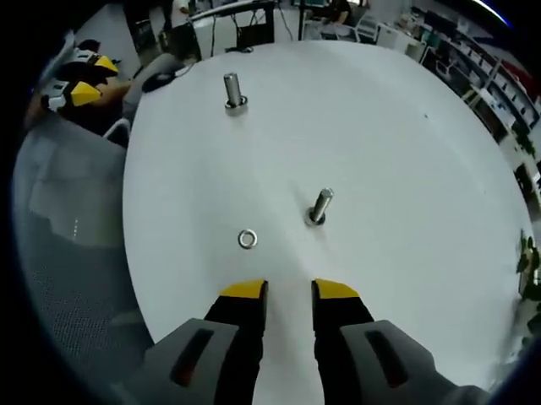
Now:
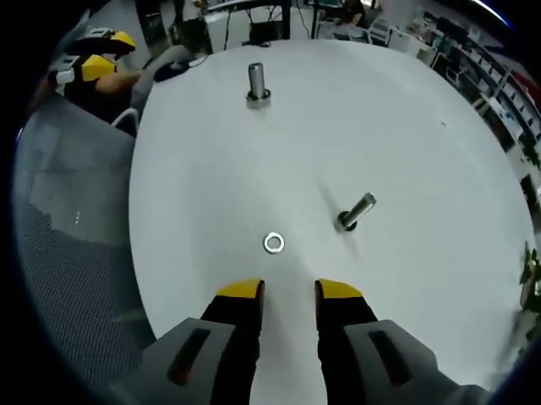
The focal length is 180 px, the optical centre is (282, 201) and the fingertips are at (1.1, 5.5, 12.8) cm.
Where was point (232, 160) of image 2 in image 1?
[212, 166]
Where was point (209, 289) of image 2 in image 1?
[201, 290]
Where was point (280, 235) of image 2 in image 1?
[253, 231]
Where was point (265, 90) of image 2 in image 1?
[241, 97]
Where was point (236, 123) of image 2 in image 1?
[216, 131]
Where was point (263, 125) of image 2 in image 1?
[241, 131]
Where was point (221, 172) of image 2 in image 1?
[203, 177]
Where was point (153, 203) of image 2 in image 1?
[145, 209]
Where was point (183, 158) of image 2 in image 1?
[169, 165]
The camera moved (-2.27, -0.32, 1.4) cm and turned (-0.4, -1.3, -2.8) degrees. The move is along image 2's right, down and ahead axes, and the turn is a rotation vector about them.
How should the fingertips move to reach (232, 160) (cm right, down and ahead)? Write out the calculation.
In image 1: (212, 166)
Lens distortion: too large to triangulate
Estimated depth ≈ 18.9 cm
Right of the camera ≈ -5.6 cm
Down from the camera ≈ -4.5 cm
Offset = (right, down, depth) - fingertips = (-5.6, -4.5, 18.9) - (1.1, 5.5, 12.8) = (-6.7, -10.0, 6.1) cm
Between the fingers? no
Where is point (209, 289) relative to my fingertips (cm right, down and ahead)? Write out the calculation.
In image 1: (201, 290)
Lens distortion: too large to triangulate
Estimated depth ≈ 13.5 cm
Right of the camera ≈ -6.5 cm
Down from the camera ≈ 7.9 cm
Offset = (right, down, depth) - fingertips = (-6.5, 7.9, 13.5) - (1.1, 5.5, 12.8) = (-7.6, 2.4, 0.7) cm
Between the fingers? no
